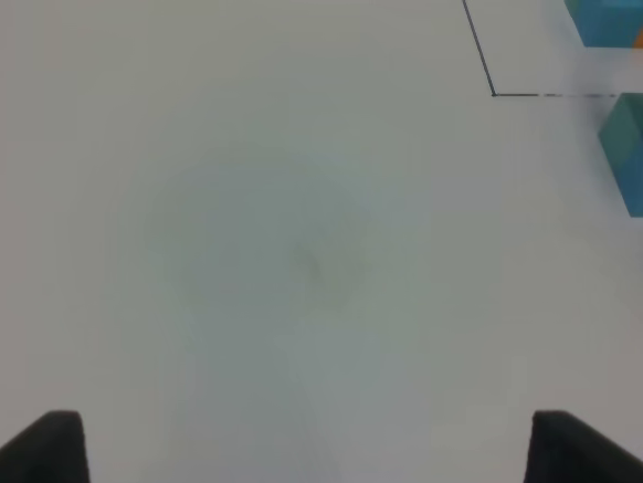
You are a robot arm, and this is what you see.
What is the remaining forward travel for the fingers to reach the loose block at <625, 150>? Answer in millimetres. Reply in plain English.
369mm.

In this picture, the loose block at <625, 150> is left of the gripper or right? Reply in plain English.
I'd say right.

